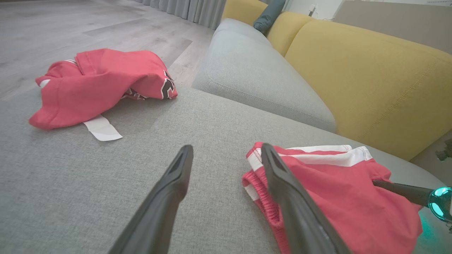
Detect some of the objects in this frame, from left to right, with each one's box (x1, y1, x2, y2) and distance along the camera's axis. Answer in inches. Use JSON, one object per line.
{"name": "red cloth garment", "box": [29, 49, 177, 130], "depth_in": 7.5}
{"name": "red cloth garment", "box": [242, 142, 422, 254], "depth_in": 7.7}
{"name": "teal cushion", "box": [254, 0, 285, 34], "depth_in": 80.4}

